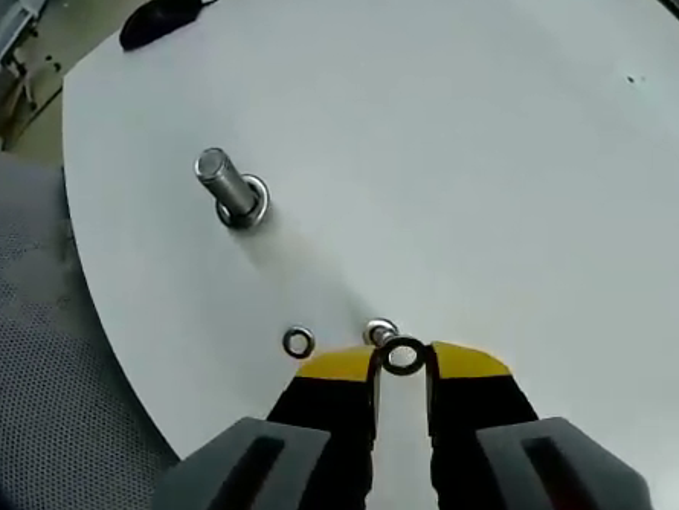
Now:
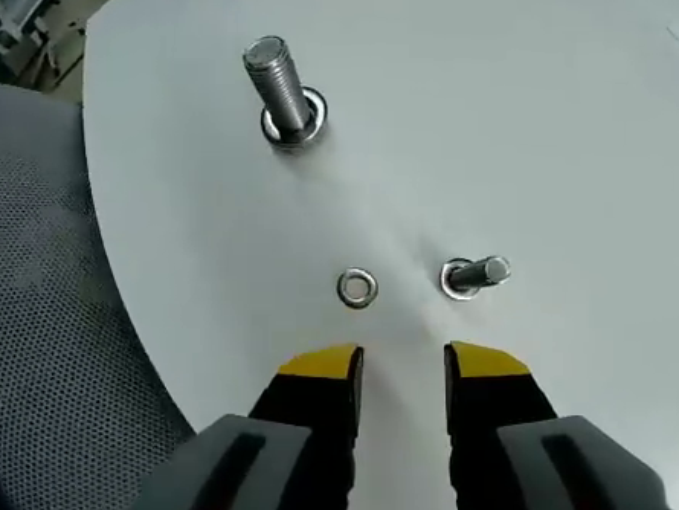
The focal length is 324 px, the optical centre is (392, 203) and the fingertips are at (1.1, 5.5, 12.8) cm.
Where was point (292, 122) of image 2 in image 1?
[239, 209]
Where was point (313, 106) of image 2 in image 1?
[257, 191]
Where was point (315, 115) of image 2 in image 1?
[259, 199]
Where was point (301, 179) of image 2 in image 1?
[251, 254]
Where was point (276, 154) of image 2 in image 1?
[229, 232]
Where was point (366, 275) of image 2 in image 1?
[306, 331]
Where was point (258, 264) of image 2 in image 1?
[220, 324]
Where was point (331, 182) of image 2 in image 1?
[277, 256]
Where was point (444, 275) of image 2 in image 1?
[368, 331]
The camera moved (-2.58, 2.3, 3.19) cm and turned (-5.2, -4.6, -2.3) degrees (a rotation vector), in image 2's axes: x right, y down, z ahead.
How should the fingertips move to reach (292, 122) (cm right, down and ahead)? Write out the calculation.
Match in image 1: (239, 209)
Lens distortion: too large to triangulate
Depth by eye ≈ 14.9 cm
Right of the camera ≈ -4.9 cm
Down from the camera ≈ -3.9 cm
Offset = (right, down, depth) − fingertips = (-4.9, -3.9, 14.9) − (1.1, 5.5, 12.8) = (-6.0, -9.4, 2.1) cm
If I closed now, would that point be between the fingertips? no
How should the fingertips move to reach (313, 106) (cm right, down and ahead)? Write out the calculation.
Match in image 1: (257, 191)
Lens distortion: too large to triangulate
Depth by eye ≈ 16.0 cm
Right of the camera ≈ -4.1 cm
Down from the camera ≈ -5.1 cm
Offset = (right, down, depth) − fingertips = (-4.1, -5.1, 16.0) − (1.1, 5.5, 12.8) = (-5.2, -10.6, 3.2) cm
If I closed now, would that point be between the fingertips? no
